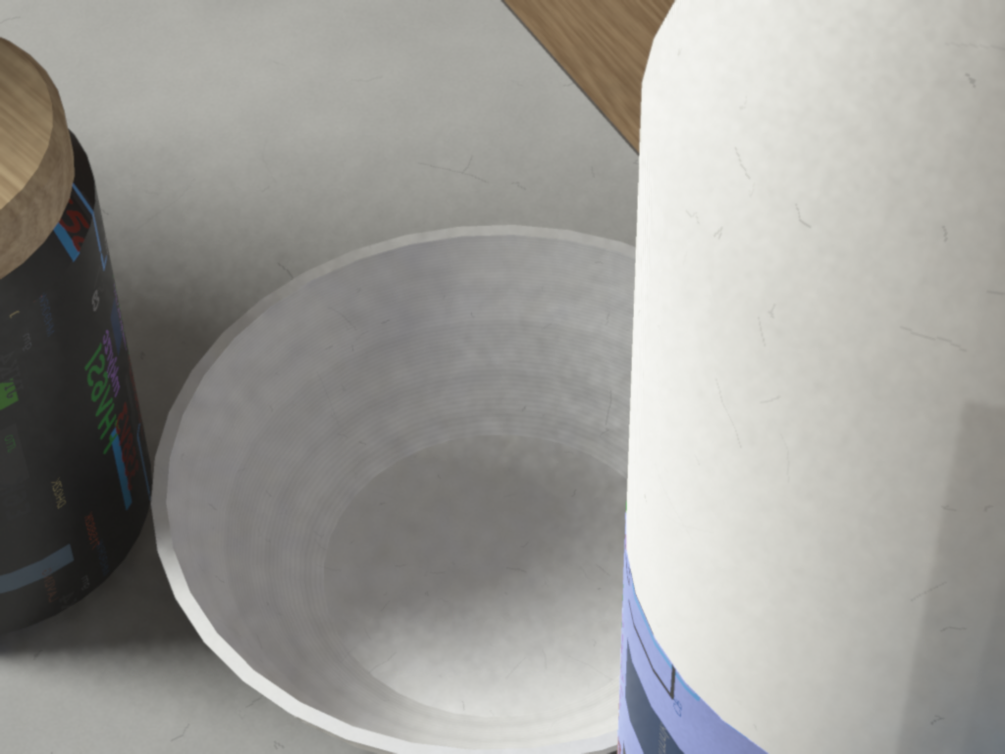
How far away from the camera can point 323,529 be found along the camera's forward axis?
0.52m

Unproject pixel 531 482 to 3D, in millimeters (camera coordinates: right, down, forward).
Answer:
(6, 23, 533)

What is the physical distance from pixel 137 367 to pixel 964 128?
1.144 feet

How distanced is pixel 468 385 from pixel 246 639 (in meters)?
0.09

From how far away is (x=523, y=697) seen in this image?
0.50 m

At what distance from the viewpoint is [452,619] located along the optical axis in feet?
1.67

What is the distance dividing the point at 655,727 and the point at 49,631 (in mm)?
212

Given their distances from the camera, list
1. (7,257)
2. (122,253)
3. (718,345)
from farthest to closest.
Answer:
1. (122,253)
2. (7,257)
3. (718,345)

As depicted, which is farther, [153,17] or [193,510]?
[153,17]

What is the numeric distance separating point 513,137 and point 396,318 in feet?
0.29

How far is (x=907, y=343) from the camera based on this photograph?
0.25m

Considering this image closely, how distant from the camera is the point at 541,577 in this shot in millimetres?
516

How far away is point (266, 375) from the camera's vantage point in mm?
524

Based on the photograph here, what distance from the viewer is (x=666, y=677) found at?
0.32 m

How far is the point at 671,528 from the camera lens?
30.1 centimetres

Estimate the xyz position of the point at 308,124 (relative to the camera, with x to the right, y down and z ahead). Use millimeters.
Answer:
(-49, -63, 614)

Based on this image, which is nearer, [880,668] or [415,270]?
[880,668]
